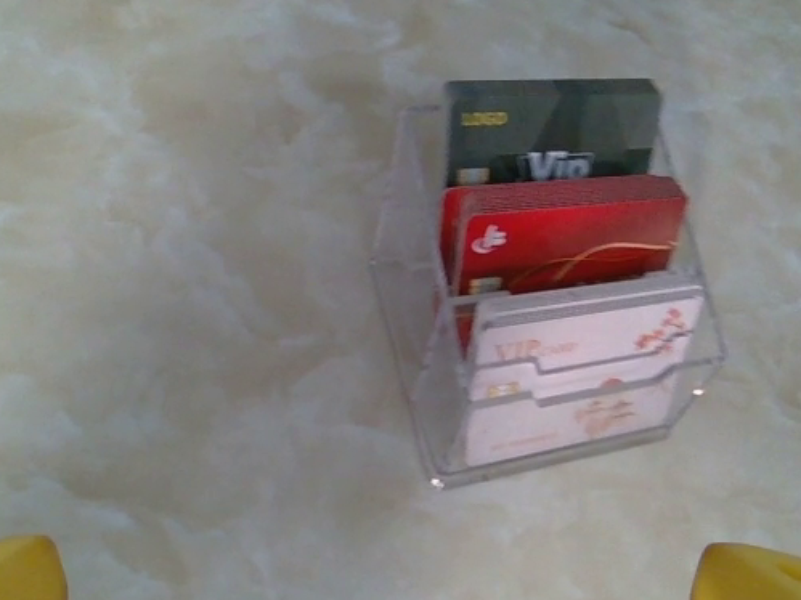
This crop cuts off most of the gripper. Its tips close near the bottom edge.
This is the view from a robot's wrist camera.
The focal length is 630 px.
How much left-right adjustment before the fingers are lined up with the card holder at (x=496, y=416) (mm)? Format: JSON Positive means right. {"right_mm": 39}
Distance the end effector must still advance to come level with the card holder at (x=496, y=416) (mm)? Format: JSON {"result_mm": 109}
